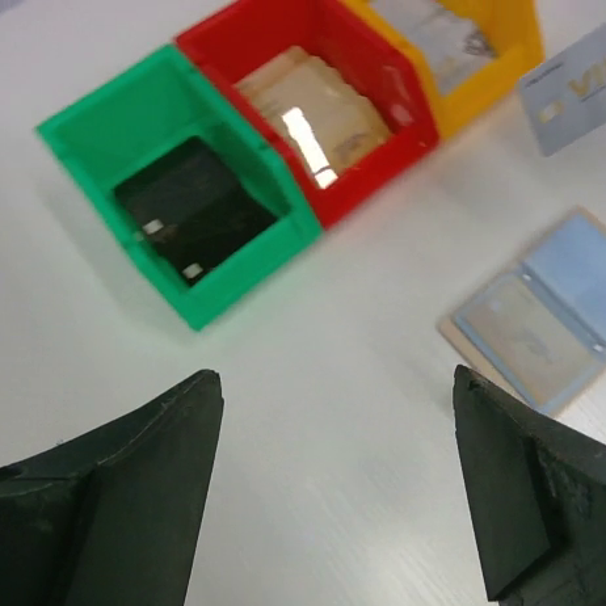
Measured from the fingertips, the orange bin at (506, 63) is 0.368 meters away.
